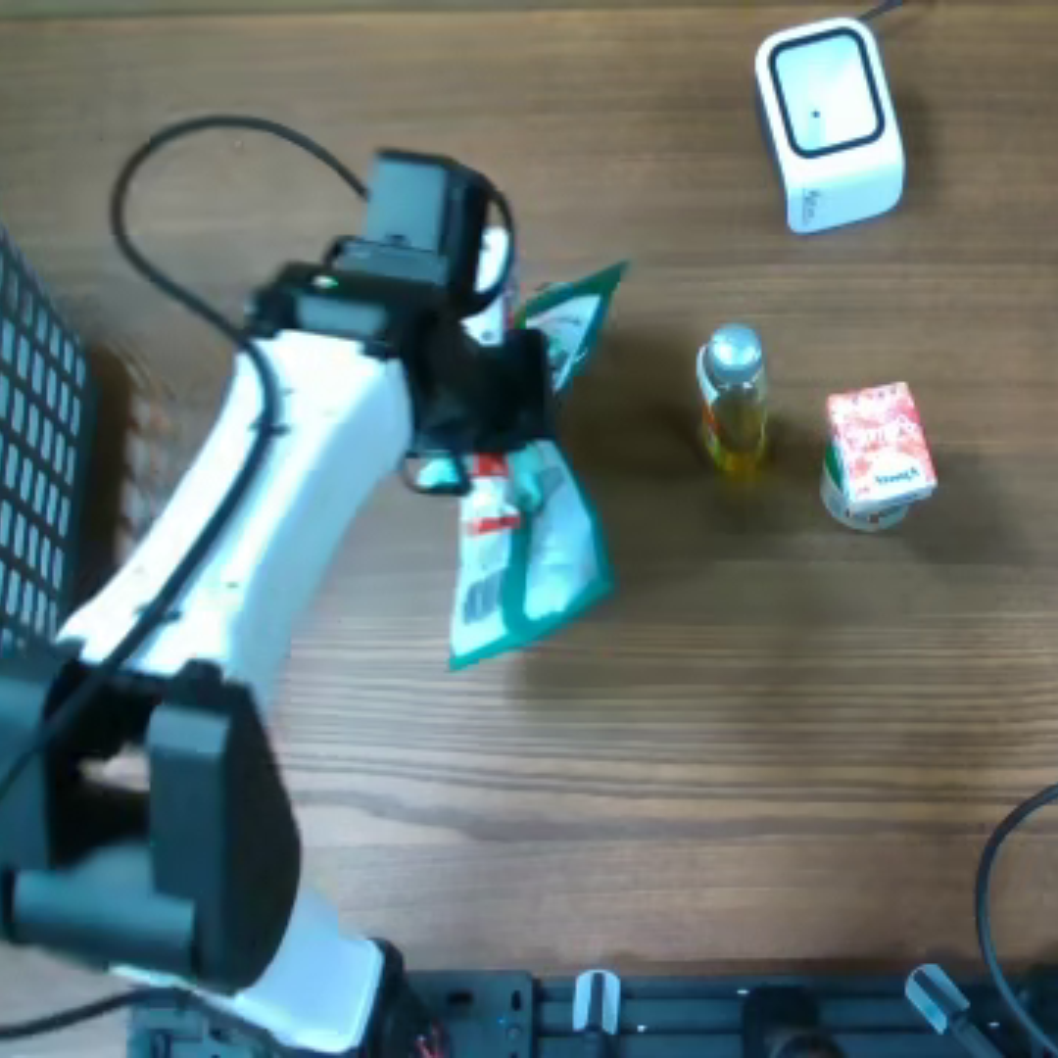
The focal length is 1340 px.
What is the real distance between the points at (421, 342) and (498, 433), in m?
0.171
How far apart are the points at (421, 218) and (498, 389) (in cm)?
12.7
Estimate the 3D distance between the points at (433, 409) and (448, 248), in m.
0.079
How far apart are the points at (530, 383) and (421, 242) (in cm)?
13.3
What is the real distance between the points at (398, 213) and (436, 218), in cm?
1.8
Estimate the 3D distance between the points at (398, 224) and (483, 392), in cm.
11.0
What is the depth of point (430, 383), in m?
0.588
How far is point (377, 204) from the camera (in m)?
0.632
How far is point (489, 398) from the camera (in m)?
0.723
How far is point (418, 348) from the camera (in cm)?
57.9
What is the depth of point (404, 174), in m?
0.632
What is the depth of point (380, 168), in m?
0.632
